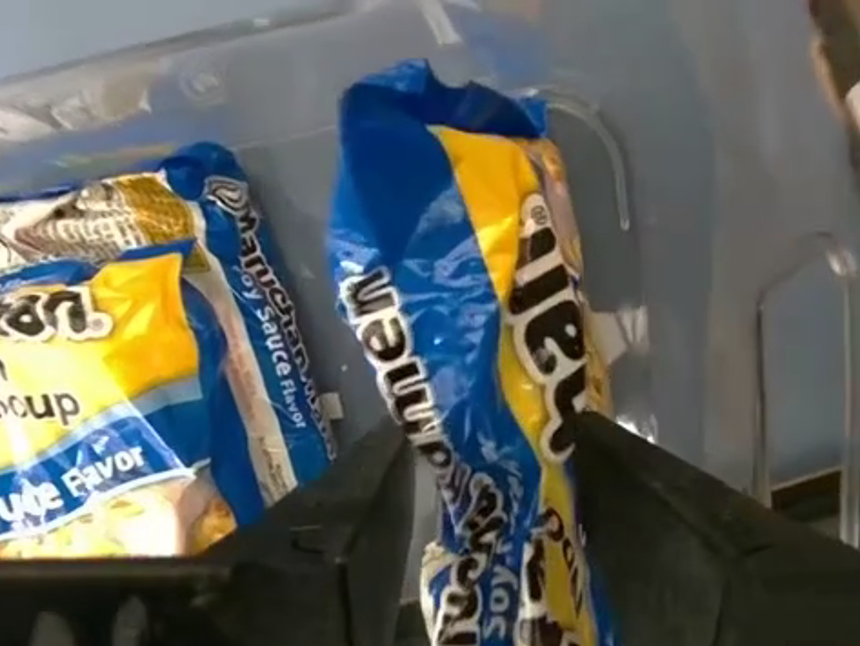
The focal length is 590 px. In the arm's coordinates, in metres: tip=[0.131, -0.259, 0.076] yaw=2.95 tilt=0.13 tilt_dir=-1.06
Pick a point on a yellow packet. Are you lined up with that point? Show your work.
Yellow packet: pixel (464, 346)
Where the gripper would land: (496, 435)
Gap right in the image ≈ -0.005 m
Gap up in the image ≈ 0.020 m
Image right, in the arm's axes = (cos(yaw), sin(yaw)) = (cos(2.95), sin(2.95)) = (-0.982, 0.190)
Image up, in the arm's axes = (-sin(yaw), cos(yaw)) = (-0.190, -0.982)
Move = gap right * image right + gap up * image up = -0.005 * (-0.982, 0.190) + 0.020 * (-0.190, -0.982) = (0.001, -0.021) m
Target = tip + move = (0.131, -0.259) + (0.001, -0.021) = (0.132, -0.280) m
Distance to move = sqrt(0.001^2 + (-0.021)^2) = 0.021 m
Lined up (within 0.02 m)? 0.021 >= 0.02, so no
